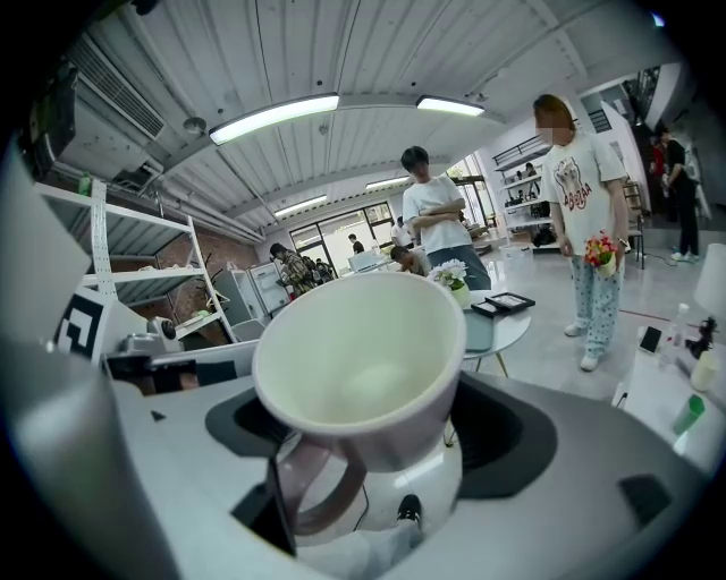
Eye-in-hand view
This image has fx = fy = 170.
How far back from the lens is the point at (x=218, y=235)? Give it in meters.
The distance from the camera to the point at (x=218, y=235) is 2.652 meters.

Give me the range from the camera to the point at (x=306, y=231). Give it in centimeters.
The point at (x=306, y=231) lies at roughly 443.1 centimeters from the camera.

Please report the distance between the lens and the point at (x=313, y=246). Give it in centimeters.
Measured from the camera, the point at (x=313, y=246) is 453.2 centimeters away.

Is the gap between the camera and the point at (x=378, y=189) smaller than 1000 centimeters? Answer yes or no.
Yes

